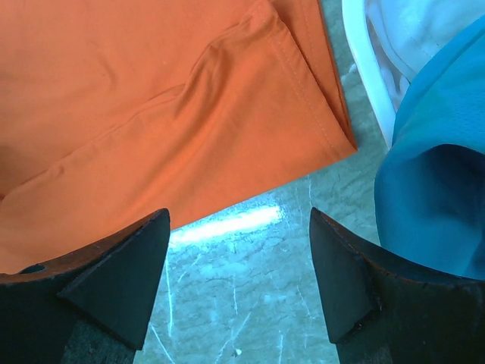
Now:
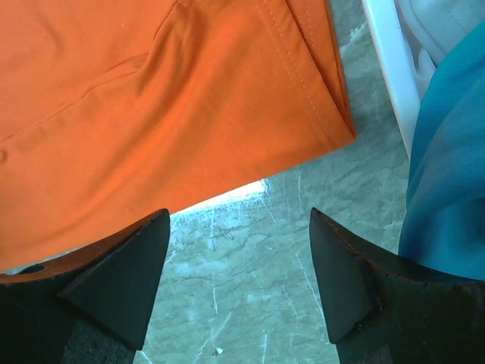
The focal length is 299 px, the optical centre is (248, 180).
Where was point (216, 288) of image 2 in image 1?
[236, 289]
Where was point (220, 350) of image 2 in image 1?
[239, 351]
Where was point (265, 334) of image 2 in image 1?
[281, 334]
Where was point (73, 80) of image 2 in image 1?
[122, 107]
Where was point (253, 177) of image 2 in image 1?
[270, 185]
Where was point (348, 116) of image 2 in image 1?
[349, 132]
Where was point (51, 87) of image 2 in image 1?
[105, 113]
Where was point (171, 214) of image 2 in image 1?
[199, 219]
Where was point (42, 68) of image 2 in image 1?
[99, 98]
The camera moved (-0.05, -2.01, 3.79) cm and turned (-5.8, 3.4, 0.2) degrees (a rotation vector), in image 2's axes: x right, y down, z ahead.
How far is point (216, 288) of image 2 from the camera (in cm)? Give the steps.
Same point in image 1: (236, 289)
Lens distortion: small
With the camera's turn undone = (236, 289) rotated by (5.8, -3.4, -0.2) degrees = (219, 256)
Disparity in y = 256 - 288 = -32 px
Pixels from centre = 256 - 180 = 76 px
Depth = (focal length × move down - pixels from centre × move ahead) / disparity = (299 × (-2.01) - 76 × 3.79) / (-32) = (-600.99 - 288.04) / (-32) = -889.03 / (-32) = 27.8 cm
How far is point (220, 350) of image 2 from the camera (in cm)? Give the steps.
Same point in image 1: (239, 351)
Lens distortion: small
With the camera's turn undone = (239, 351) rotated by (5.8, -3.4, -0.2) degrees = (223, 313)
Disparity in y = 313 - 350 = -37 px
Pixels from centre = 313 - 180 = 133 px
Depth = (focal length × move down - pixels from centre × move ahead) / disparity = (299 × (-2.01) - 133 × 3.79) / (-37) = (-600.99 - 504.07) / (-37) = -1105.06 / (-37) = 29.9 cm
